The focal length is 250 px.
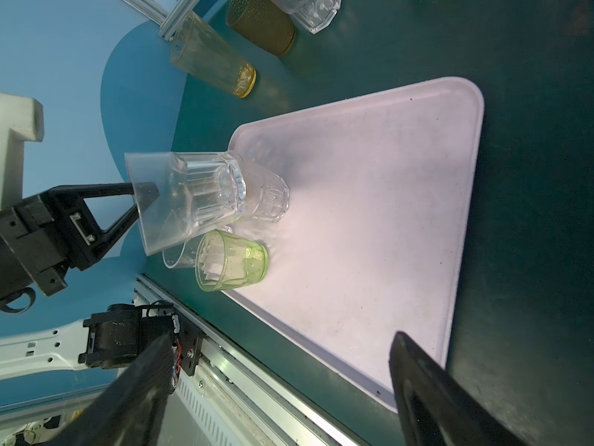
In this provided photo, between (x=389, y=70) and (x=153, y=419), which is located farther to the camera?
(x=389, y=70)

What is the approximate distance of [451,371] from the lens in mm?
210

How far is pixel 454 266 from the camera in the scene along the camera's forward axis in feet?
0.709

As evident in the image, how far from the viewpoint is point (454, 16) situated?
24.2cm

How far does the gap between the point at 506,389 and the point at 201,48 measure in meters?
0.505

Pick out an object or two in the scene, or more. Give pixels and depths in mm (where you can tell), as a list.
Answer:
- tray (380, 212): 262 mm
- tilted clear faceted glass (198, 197)
- short green glass (234, 265)

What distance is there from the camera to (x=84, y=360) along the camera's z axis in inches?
13.71

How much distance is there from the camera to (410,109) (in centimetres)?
25.6

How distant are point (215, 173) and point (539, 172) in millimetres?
249

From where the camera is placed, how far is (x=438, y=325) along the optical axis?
218 millimetres

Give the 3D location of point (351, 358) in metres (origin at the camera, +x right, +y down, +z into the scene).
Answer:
(0.052, 0.123, 0.261)

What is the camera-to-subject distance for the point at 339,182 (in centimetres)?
29.9

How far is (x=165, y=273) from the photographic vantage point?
59.6cm

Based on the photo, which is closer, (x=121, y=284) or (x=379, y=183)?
(x=379, y=183)

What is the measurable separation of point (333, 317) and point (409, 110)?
215 millimetres

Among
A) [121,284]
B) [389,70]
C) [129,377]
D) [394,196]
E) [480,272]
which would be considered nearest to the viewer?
[129,377]

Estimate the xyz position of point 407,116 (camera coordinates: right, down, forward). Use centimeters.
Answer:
(11.0, -10.1, 25.6)

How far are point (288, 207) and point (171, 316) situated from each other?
333mm
